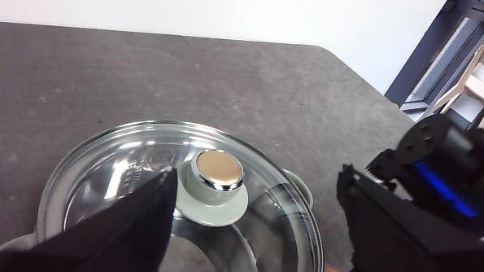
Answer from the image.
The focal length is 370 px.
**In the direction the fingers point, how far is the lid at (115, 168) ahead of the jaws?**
Around 19.7 centimetres forward.

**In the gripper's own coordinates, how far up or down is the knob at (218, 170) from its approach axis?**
Shift 8.2 centimetres down.

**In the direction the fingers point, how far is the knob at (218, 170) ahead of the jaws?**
Around 14.3 centimetres forward.

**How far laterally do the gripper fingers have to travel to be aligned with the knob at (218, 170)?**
Roughly 3.3 centimetres left.

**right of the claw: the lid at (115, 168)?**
No

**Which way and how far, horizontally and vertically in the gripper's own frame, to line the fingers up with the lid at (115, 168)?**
It's 13.8 centimetres left and 11.2 centimetres down.

